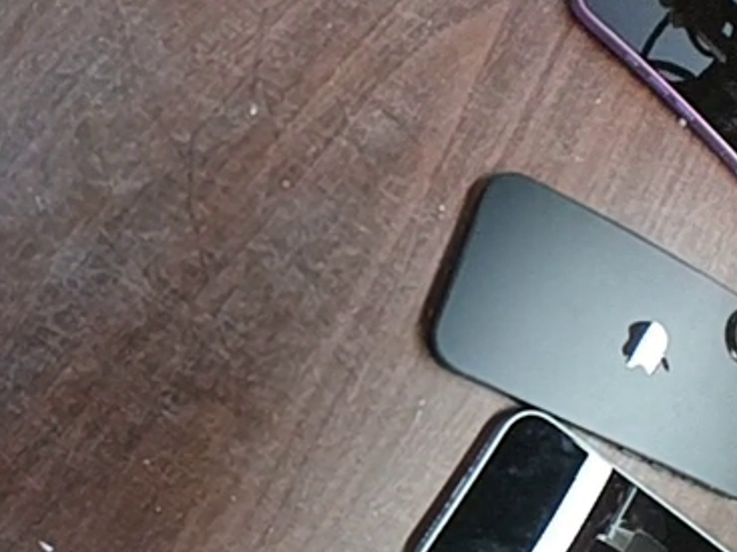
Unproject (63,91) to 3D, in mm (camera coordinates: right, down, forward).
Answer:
(-104, -66, 213)

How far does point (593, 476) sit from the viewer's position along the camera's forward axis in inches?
8.43

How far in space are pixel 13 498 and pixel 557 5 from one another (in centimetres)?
26.7

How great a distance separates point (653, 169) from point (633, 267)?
0.043 meters

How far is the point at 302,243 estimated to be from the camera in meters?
0.217

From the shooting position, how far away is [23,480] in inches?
7.49

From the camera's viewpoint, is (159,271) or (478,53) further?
(478,53)

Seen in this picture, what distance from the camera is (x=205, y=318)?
0.208 metres

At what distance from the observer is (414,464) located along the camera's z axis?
0.211 m

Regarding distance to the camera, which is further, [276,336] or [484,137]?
[484,137]

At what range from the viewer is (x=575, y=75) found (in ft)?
0.799

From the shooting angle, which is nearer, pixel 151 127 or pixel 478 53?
pixel 151 127

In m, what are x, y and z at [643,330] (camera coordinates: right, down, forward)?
(0.097, 0.017, 0.225)

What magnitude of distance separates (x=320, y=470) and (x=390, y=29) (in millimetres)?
155

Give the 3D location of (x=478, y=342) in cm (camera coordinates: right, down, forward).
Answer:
(3.6, 2.1, 21.6)

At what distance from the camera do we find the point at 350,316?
0.216 meters

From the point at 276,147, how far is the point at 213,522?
123mm

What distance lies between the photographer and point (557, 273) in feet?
0.734

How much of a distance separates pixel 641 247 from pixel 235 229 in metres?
0.141

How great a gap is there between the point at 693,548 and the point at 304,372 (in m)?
0.157

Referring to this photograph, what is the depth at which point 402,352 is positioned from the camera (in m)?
0.216
